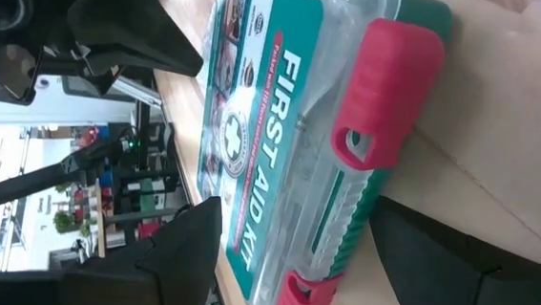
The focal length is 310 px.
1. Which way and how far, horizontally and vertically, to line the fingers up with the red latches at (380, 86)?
1.9 cm right, then 4.4 cm up.
